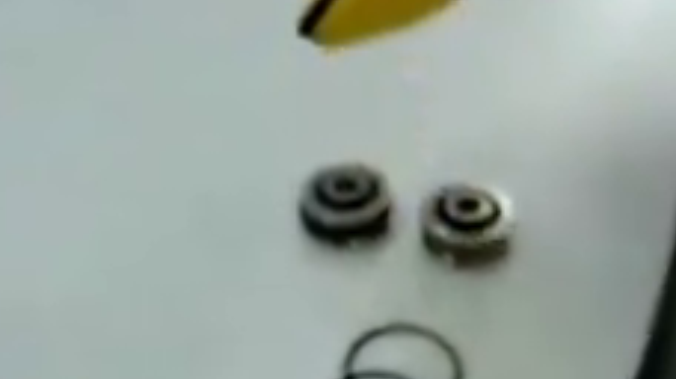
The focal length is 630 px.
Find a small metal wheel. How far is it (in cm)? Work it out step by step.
Position in the image: (342, 199)
Endpoints: (300, 204), (392, 204)
Apparent size = 392 − 300 = 92 px
Actual size ≈ 4.1 cm
Distance = focal length × actual size ÷ apparent size = 630 × 4.1 ÷ 92 = 28.1 cm
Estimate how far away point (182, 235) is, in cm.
28.2
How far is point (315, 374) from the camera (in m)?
0.221
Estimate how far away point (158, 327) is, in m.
0.235
